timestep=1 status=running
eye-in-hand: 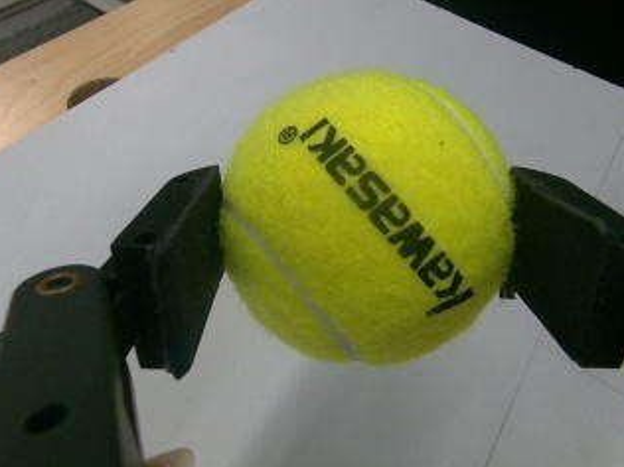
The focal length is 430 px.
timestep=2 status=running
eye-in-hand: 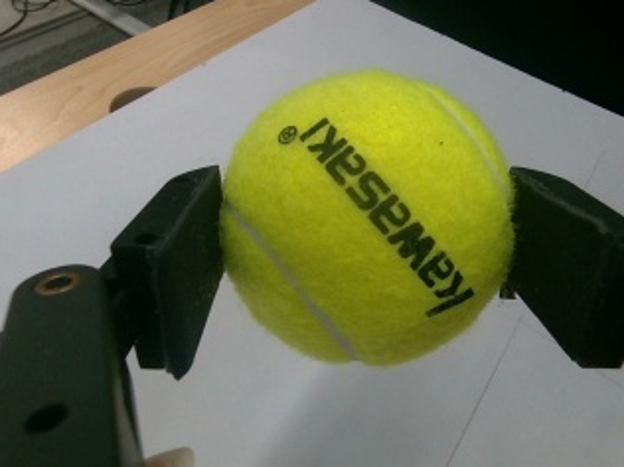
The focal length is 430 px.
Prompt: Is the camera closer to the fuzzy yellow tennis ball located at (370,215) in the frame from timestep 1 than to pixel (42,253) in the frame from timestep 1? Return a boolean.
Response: true

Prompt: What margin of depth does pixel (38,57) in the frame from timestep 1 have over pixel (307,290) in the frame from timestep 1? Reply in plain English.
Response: Approximately 24.0 cm.

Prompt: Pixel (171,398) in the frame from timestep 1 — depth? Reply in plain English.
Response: 18.2 cm or so.

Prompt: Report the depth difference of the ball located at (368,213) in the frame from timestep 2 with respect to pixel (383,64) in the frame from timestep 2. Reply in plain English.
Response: That's about -29.5 cm.

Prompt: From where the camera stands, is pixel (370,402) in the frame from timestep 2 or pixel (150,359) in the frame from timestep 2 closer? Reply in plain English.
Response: Looks like pixel (150,359) in the frame from timestep 2.

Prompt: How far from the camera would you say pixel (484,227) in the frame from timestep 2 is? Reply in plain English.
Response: Pixel (484,227) in the frame from timestep 2 sits about 9.1 cm away.

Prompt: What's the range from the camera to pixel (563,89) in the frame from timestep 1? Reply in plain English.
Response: 32.5 cm or so.

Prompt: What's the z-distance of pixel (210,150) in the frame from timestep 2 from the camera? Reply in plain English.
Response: It's roughly 29.7 cm from the lens.

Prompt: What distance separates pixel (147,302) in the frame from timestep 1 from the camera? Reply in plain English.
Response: Approximately 7.9 cm.

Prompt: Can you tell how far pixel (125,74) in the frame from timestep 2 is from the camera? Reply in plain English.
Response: Its depth is about 37.7 cm.

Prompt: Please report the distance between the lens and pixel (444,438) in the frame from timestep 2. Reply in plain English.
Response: I'd estimate 19.5 cm.

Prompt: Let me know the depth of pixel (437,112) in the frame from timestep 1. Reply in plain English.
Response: Pixel (437,112) in the frame from timestep 1 sits about 9.2 cm away.

